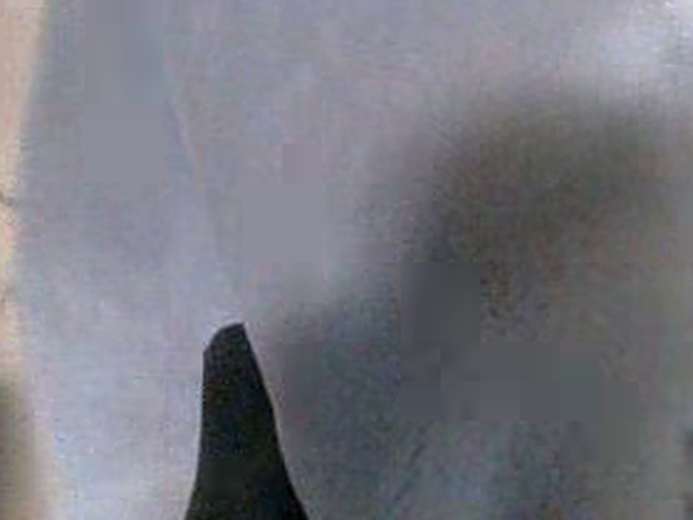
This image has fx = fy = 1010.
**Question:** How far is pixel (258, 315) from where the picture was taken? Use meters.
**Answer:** 0.068 meters

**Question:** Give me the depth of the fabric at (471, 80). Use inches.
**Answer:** 2.6 inches

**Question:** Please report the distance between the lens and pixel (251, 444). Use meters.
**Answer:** 0.065 meters

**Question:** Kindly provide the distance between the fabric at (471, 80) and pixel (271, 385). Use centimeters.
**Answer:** 2.4 centimeters

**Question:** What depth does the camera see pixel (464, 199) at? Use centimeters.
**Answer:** 6.2 centimeters

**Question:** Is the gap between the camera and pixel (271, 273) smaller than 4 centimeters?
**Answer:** no

